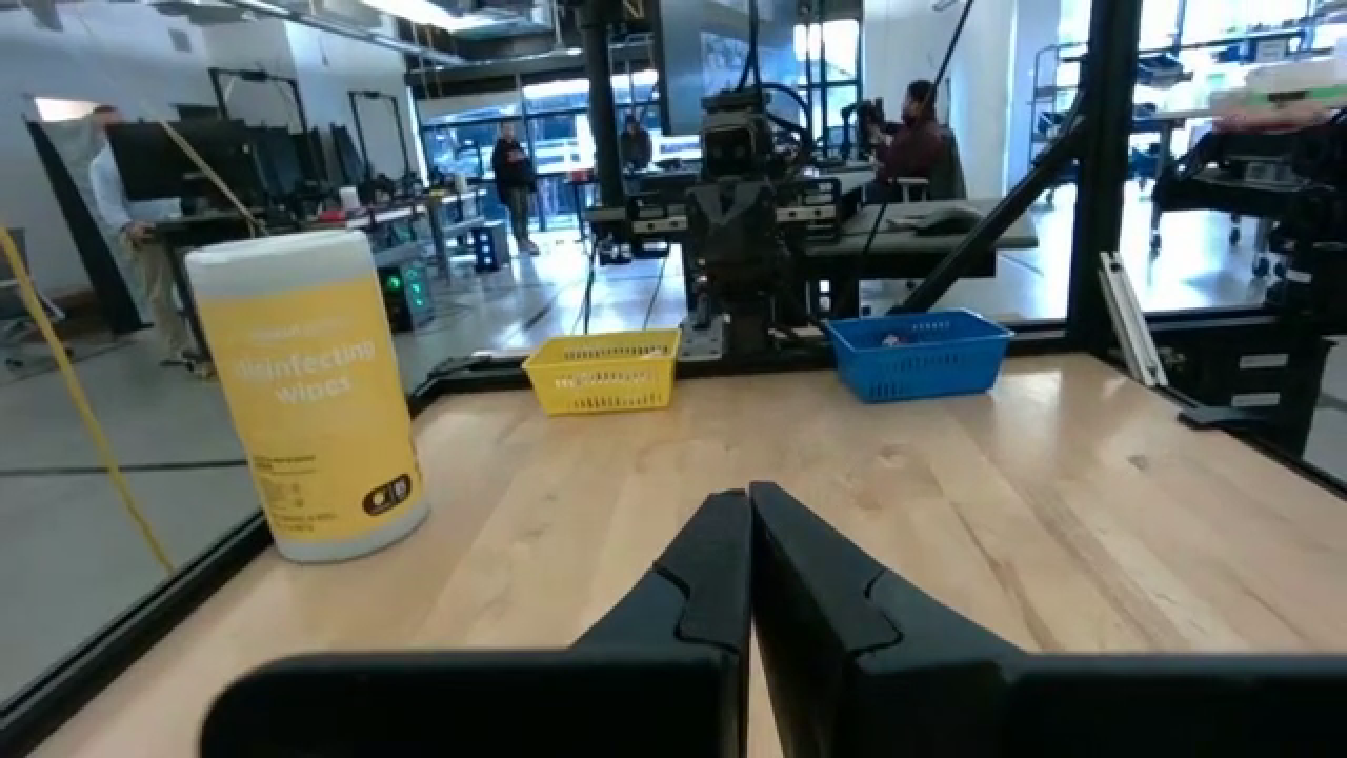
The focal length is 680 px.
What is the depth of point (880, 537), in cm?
43.2
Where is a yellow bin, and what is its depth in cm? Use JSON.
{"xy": [600, 371], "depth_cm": 67.3}
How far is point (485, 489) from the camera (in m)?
0.551
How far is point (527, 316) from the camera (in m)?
3.623
